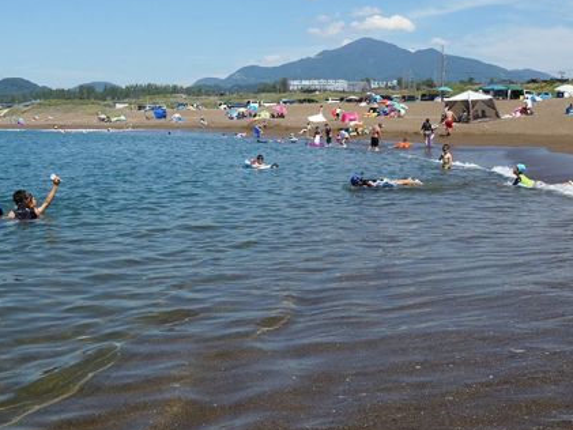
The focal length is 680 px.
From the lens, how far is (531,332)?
22.7 feet

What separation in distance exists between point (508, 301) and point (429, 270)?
203cm

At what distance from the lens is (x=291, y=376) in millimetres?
5937

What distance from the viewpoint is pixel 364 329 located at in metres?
7.23

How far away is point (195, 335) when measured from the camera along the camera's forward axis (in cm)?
726

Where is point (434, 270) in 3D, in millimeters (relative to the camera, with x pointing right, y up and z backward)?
(2139, -795, -10116)

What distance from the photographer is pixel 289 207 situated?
1883cm

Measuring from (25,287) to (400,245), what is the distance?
649 centimetres

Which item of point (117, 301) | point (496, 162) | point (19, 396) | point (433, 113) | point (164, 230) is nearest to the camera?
point (19, 396)

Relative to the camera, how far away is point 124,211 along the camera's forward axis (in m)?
18.1

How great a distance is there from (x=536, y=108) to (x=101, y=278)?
182 feet

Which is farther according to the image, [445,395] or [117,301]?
[117,301]

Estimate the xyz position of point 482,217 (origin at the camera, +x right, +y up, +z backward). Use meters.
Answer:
(4.45, -0.04, -15.96)

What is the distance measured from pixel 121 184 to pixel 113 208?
7436mm

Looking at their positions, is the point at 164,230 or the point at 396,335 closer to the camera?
the point at 396,335

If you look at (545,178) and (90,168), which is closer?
(545,178)

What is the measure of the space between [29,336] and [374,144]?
121 feet

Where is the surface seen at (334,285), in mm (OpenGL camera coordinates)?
(646, -958, -9468)

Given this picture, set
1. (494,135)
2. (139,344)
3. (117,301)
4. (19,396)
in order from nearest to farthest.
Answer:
(19,396) → (139,344) → (117,301) → (494,135)

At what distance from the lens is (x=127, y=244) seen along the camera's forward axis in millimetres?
13064

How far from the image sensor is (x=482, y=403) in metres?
5.18

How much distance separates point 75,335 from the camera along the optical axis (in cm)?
733

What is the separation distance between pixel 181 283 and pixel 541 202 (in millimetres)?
11968
